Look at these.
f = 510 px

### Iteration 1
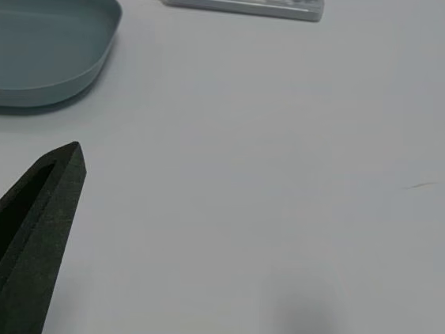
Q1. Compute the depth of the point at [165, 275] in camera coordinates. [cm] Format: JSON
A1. {"result_cm": 22.2}


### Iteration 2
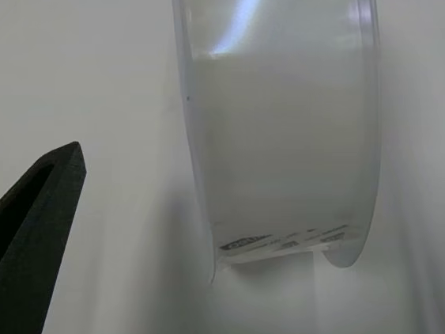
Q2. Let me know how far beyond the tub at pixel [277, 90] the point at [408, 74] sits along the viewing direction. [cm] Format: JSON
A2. {"result_cm": 12.8}

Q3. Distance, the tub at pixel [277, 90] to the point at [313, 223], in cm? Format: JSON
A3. {"result_cm": 3.2}

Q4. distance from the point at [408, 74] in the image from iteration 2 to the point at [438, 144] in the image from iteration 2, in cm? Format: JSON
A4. {"result_cm": 3.7}

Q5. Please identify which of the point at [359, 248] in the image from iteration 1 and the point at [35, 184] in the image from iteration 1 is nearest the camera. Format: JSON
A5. {"result": "point at [35, 184] in the image from iteration 1"}

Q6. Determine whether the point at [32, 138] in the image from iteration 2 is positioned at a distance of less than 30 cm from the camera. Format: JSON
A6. {"result": true}

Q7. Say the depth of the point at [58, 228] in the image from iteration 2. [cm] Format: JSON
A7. {"result_cm": 10.5}

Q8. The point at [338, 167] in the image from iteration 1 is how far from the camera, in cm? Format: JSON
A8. {"result_cm": 28.6}

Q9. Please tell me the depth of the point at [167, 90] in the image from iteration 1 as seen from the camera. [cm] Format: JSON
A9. {"result_cm": 32.5}

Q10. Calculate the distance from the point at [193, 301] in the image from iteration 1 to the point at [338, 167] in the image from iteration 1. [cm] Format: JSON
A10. {"result_cm": 12.0}

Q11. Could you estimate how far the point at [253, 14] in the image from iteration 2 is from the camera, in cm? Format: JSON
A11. {"result_cm": 9.0}

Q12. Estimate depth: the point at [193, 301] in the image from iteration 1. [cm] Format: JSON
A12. {"result_cm": 21.4}

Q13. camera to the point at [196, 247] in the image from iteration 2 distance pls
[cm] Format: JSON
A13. {"result_cm": 17.6}

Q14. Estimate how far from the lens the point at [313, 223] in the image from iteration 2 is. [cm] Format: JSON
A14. {"result_cm": 10.9}

